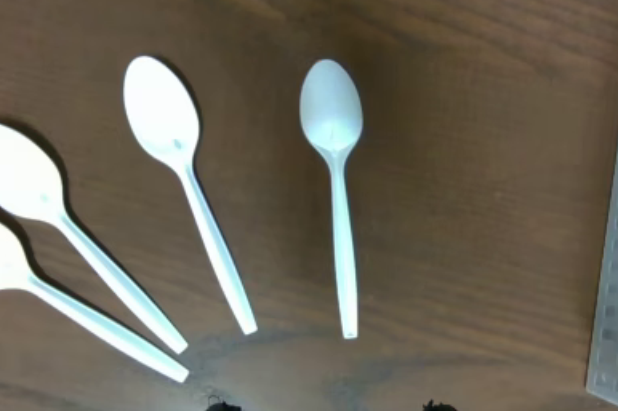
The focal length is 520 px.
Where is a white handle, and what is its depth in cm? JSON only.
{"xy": [106, 328], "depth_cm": 29.2}
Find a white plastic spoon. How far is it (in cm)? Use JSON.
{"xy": [13, 168], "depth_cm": 29.1}
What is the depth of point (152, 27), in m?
0.313
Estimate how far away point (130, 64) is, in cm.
30.9
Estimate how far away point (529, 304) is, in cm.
31.6
